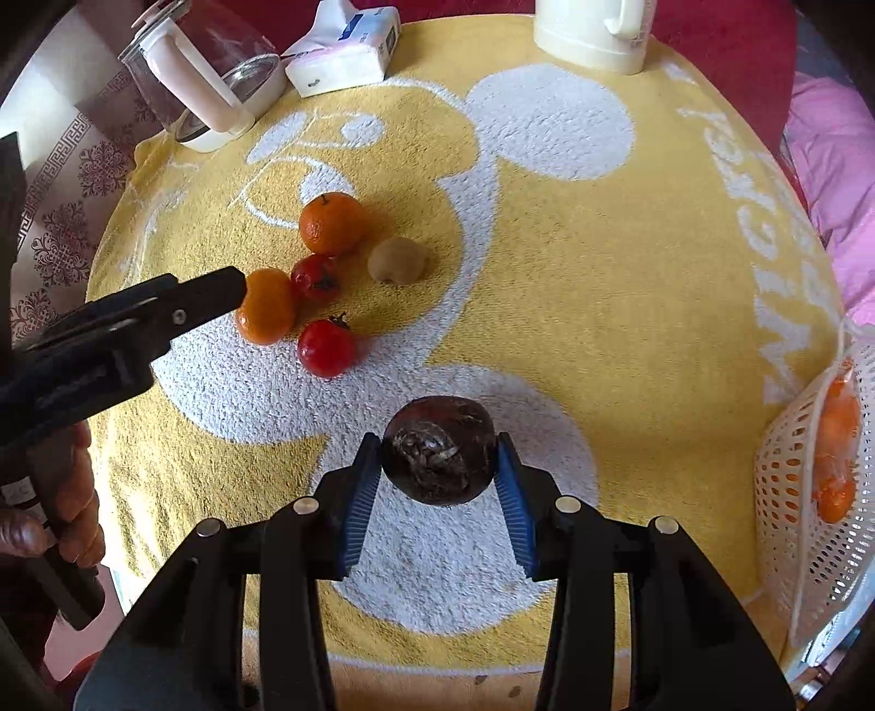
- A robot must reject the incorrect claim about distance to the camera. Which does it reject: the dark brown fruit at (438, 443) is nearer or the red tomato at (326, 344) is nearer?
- The red tomato is nearer.
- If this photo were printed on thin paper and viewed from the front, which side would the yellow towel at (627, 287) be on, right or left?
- Right.
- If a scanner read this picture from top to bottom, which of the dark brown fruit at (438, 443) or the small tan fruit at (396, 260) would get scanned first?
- The small tan fruit.
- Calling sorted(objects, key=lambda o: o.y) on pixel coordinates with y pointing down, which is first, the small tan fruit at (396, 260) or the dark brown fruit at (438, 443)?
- The small tan fruit.
